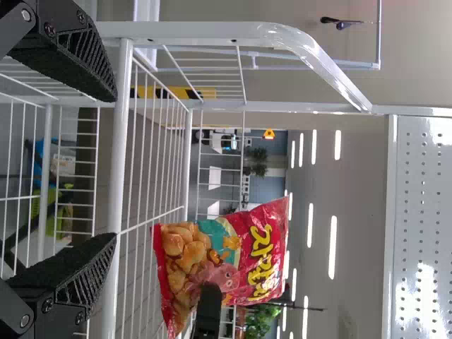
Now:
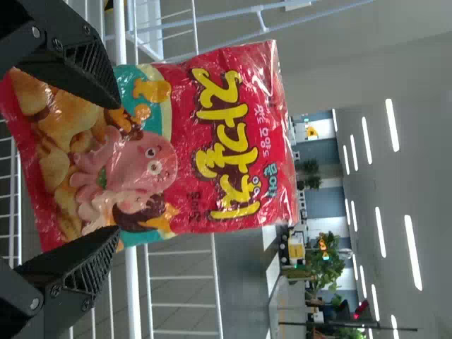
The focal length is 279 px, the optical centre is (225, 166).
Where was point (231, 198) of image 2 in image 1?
[258, 292]
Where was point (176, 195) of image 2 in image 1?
[232, 291]
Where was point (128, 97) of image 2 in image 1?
[220, 247]
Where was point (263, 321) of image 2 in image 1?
hidden
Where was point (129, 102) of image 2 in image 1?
[220, 248]
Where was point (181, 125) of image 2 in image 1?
[243, 260]
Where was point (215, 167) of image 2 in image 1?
[256, 279]
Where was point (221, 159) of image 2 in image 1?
[258, 274]
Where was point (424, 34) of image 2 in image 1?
[375, 101]
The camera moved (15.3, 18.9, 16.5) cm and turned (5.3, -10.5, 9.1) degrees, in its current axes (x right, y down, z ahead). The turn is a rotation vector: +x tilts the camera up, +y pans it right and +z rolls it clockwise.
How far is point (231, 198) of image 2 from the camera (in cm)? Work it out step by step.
Same point in image 1: (258, 292)
Lens distortion: small
With the camera's turn undone = (258, 292) rotated by (-5.3, 10.5, -9.1) degrees = (338, 320)
Parallax in y = 320 - 198 = 122 px
Pixels from centre = 320 - 166 = 154 px
Depth = (focal length * move down - pixels from centre * move ahead) / parallax = (279 * 18.9 - 154 * 16.5) / 122 = (5273.1 - 2541) / 122 = 2732.1 / 122 = 22.4 cm
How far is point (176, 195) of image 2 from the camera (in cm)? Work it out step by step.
Same point in image 1: (232, 291)
Lens distortion: small
With the camera's turn undone = (232, 291) rotated by (-5.3, 10.5, -9.1) degrees = (309, 320)
Parallax in x = 309 - 176 = 133 px
Pixels from centre = 309 - 225 = 84 px
Depth = (focal length * move right - pixels from centre * move ahead) / parallax = (279 * 15.3 - 84 * 16.5) / 133 = (4268.7 - 1386) / 133 = 2882.7 / 133 = 21.7 cm
